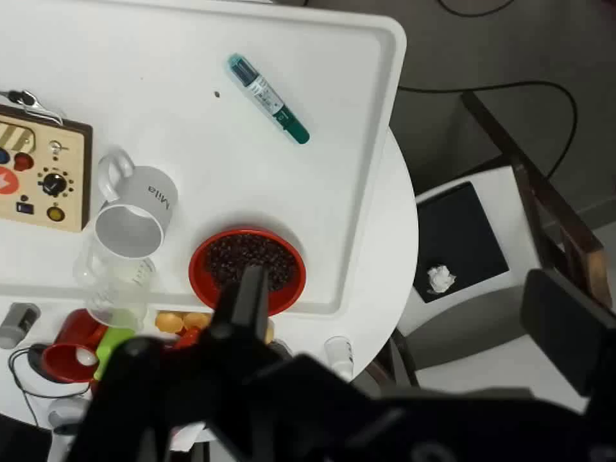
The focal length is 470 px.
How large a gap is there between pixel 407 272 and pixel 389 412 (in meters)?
0.661

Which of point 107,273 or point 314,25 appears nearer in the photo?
point 314,25

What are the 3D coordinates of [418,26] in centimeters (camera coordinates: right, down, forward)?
(29.3, -54.2, 125.2)

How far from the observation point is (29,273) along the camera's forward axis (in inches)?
27.57

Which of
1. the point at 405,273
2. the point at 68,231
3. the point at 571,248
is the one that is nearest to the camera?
the point at 68,231

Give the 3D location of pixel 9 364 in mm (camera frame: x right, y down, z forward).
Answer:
(-516, 232, 811)

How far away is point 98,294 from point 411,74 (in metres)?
1.046

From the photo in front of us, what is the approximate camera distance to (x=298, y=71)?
55.1 cm

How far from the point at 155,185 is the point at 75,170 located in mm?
96

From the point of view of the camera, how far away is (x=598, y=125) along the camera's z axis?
141.4cm

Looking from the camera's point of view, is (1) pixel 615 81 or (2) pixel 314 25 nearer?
(2) pixel 314 25

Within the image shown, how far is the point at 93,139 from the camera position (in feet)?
1.935

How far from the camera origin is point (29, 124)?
1.781ft

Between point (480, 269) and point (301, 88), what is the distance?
79.6 centimetres

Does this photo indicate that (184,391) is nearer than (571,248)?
Yes

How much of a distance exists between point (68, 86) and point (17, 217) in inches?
7.53

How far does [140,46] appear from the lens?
1.736 ft

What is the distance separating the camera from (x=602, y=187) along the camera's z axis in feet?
5.029

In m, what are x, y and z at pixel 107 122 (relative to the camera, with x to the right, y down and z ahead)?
(-0.247, -0.134, 0.578)

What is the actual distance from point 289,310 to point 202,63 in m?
0.386

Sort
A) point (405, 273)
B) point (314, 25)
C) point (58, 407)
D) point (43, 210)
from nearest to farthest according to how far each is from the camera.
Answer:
point (314, 25), point (43, 210), point (405, 273), point (58, 407)

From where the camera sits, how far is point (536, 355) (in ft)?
3.844

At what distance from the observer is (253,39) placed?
52.9 cm
